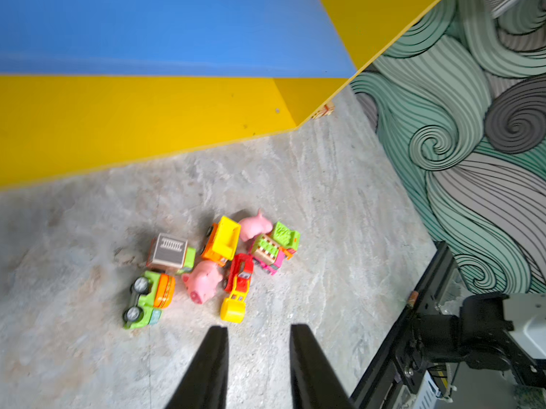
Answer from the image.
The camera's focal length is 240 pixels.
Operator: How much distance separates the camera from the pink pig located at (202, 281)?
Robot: around 24.2 centimeters
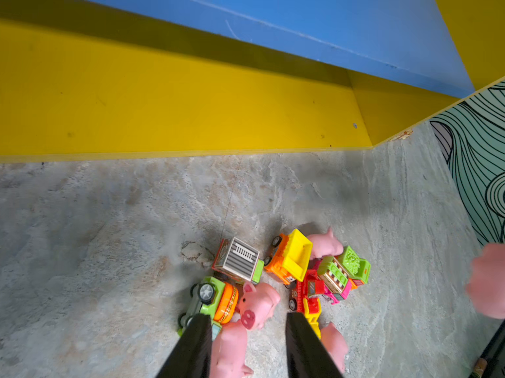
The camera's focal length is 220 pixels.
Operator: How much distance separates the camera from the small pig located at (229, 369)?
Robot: around 17.1 centimeters
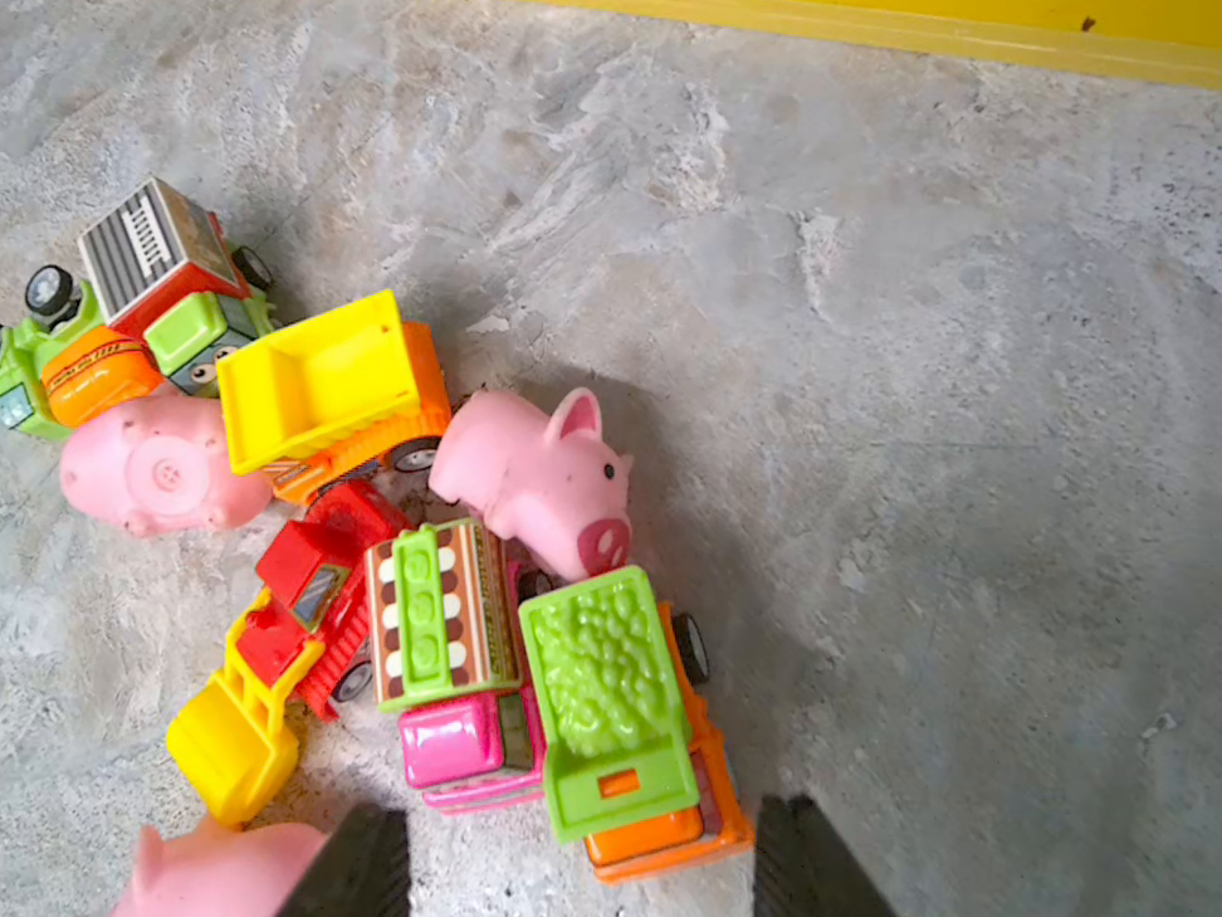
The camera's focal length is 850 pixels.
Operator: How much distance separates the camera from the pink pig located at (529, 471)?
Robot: around 15.9 centimeters
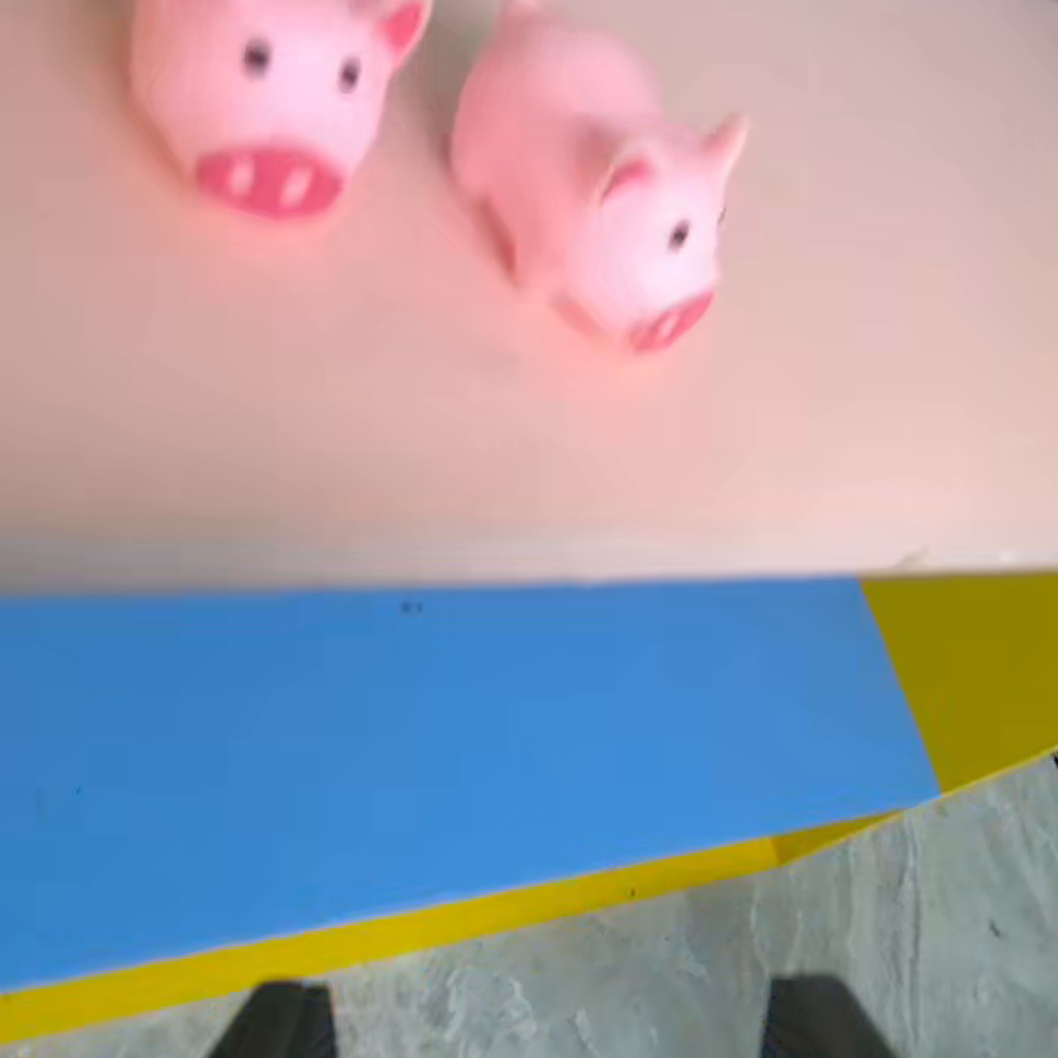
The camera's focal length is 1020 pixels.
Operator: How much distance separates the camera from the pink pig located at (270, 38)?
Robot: around 11.4 centimeters
